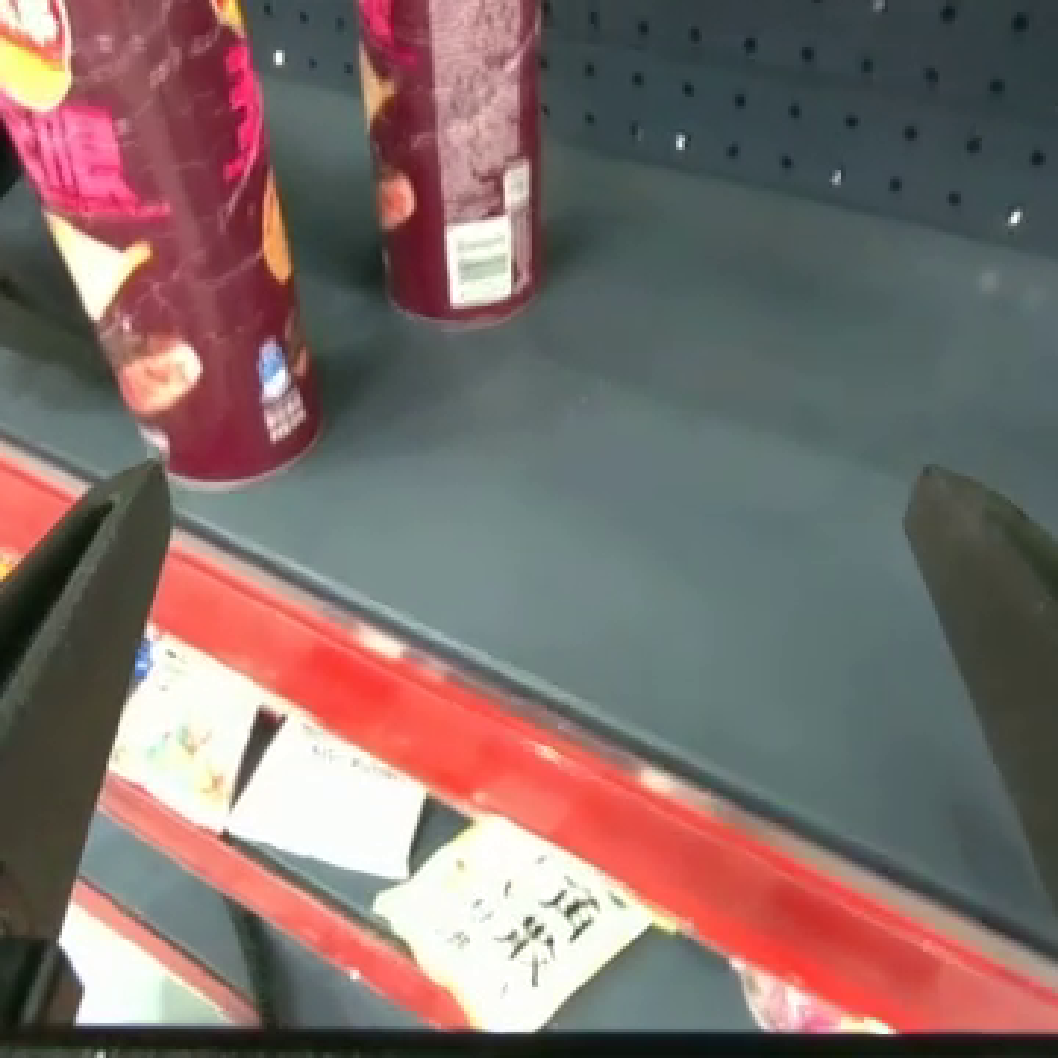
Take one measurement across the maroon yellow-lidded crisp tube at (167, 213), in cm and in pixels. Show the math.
Real size ≈ 6.2 cm
Edges: (65, 258), (270, 168)
Size in pixels = sqrt((270 - 65)^2 + (258 - 168)^2) = 224 px
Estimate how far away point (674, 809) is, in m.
0.246
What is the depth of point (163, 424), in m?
0.308
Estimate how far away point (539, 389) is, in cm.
35.3
